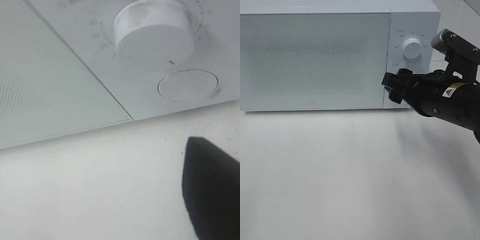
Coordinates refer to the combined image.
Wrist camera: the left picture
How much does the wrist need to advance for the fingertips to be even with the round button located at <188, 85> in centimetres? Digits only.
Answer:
10.5
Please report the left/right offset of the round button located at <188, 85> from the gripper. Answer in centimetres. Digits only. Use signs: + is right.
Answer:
+6.5
